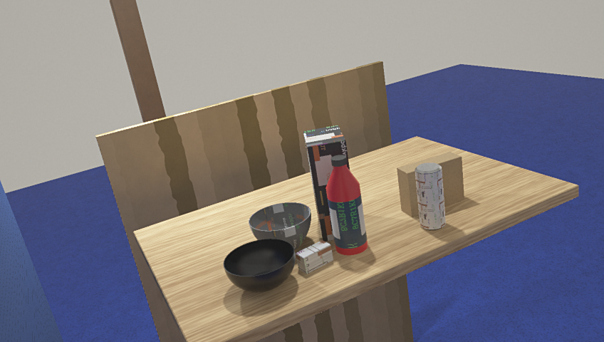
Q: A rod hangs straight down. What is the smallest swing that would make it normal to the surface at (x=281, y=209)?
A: about 79°
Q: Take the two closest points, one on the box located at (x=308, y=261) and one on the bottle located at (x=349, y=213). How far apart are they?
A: about 1 inch
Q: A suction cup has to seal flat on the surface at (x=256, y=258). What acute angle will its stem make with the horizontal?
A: about 34°
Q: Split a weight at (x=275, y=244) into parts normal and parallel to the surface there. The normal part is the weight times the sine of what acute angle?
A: about 7°
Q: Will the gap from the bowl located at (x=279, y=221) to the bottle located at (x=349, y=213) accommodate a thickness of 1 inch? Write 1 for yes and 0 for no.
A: 1
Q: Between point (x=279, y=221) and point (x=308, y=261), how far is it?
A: about 8 inches
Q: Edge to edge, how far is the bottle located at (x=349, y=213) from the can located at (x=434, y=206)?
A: about 5 inches
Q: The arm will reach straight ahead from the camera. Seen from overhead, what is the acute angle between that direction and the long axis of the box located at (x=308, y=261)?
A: about 59°
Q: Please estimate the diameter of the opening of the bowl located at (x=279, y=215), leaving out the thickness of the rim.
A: about 5 inches
